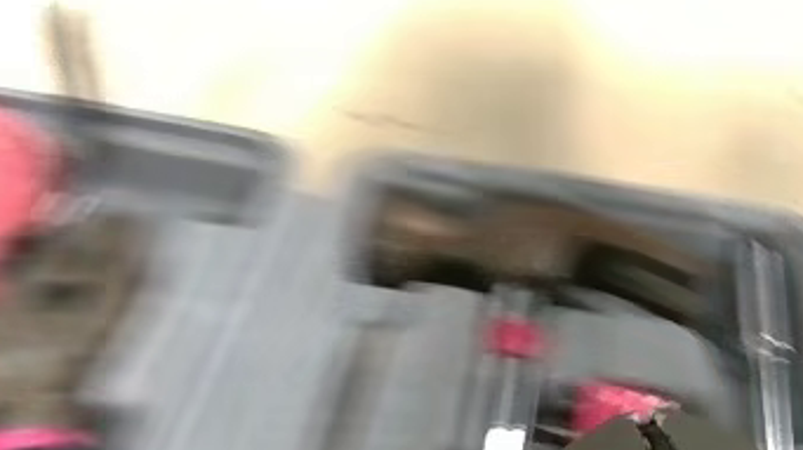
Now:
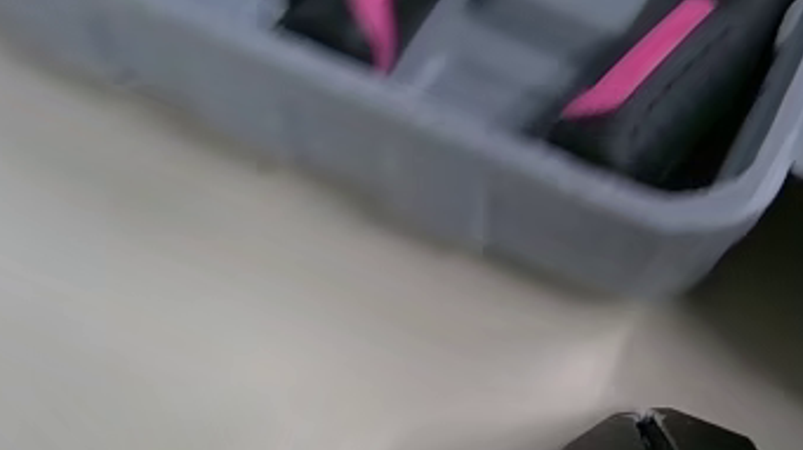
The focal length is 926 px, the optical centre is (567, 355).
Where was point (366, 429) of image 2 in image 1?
out of view
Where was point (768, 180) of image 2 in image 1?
out of view
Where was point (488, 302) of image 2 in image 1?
out of view
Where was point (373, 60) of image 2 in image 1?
out of view
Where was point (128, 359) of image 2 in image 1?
out of view
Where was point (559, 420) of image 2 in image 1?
out of view
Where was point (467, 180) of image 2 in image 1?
out of view
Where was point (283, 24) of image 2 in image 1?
out of view
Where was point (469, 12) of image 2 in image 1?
out of view
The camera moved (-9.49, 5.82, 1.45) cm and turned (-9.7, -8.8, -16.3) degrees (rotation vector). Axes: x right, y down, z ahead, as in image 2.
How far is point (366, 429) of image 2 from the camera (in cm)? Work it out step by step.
In image 1: out of view, so can't triangulate
Depth by eye ≈ 9.5 cm
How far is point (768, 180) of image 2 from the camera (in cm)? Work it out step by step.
In image 1: out of view, so can't triangulate
Depth by eye ≈ 10.0 cm
